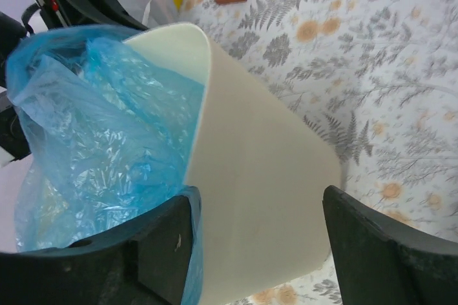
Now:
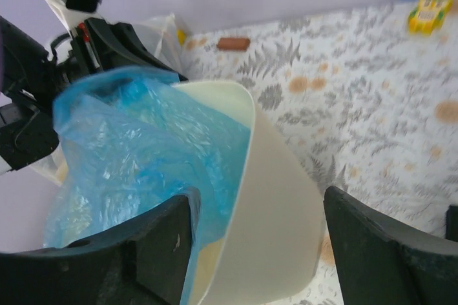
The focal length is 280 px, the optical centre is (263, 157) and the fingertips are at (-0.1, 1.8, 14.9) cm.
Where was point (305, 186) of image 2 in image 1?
[317, 151]
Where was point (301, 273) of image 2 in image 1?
[318, 249]
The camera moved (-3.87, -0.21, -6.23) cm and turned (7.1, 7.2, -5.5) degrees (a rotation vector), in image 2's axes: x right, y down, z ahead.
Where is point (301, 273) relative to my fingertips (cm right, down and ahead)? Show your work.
Match in image 1: (318, 249)
Lens distortion: small
With the camera's turn undone = (318, 249) rotated by (-7.1, -7.2, 5.5) degrees = (273, 291)
Parallax in x = 273 − 301 = -28 px
Pixels from centre = 273 − 263 = 10 px
Depth = (focal length × move right − pixels from centre × move ahead) / parallax = (280 × (-3.87) − 10 × (-6.23)) / (-28) = (-1083.6 − (-62.3)) / (-28) = -1021.3 / (-28) = 36.5 cm
Right of the camera ≈ 5.1 cm
Down from the camera ≈ 15.2 cm
Offset = (right, down, depth) − fingertips = (5.1, 15.2, 36.5) − (-0.1, 1.8, 14.9) = (5.2, 13.4, 21.6) cm
Is that point where the fingertips would close? no
